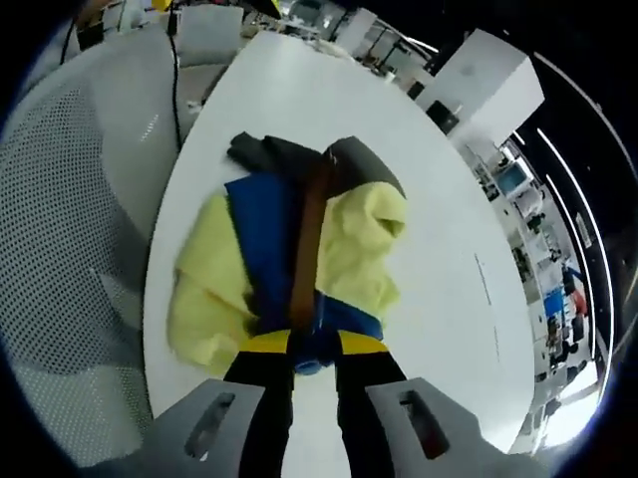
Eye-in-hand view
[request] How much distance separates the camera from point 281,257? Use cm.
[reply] 15.7
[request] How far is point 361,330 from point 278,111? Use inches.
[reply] 13.7
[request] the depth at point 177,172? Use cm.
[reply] 18.1
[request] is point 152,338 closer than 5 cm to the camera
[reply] No.
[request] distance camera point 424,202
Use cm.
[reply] 37.2
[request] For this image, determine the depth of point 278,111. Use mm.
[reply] 311
